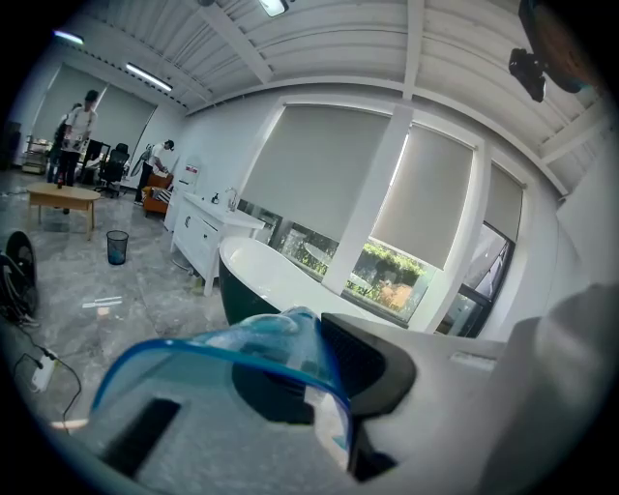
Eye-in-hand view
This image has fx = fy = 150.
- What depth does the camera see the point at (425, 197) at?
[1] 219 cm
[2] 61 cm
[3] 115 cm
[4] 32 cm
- 3
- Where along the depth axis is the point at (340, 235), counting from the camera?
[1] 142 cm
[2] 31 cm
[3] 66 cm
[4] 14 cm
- 1
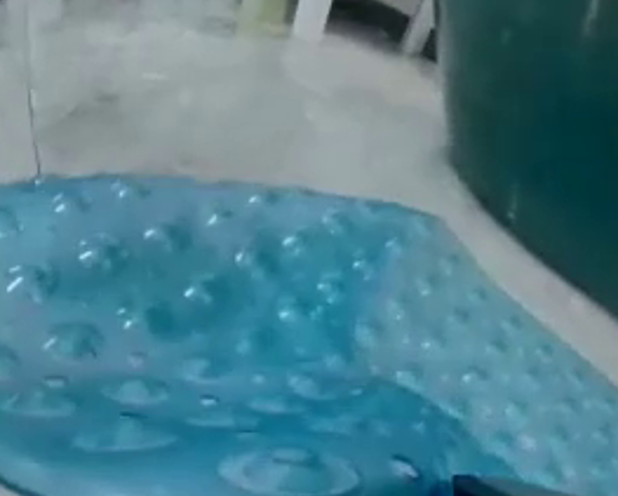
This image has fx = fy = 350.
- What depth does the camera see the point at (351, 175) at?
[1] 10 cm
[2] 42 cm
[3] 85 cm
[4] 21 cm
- 2
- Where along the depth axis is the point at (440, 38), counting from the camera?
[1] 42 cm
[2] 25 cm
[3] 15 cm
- 1
